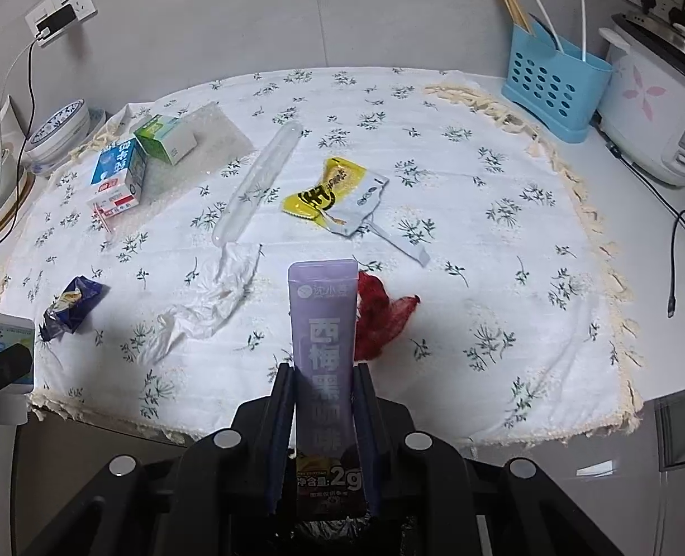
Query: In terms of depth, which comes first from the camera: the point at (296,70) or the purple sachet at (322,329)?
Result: the purple sachet at (322,329)
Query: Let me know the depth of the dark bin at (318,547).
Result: approximately 0.482 metres
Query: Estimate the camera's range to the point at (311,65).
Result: approximately 0.510 metres
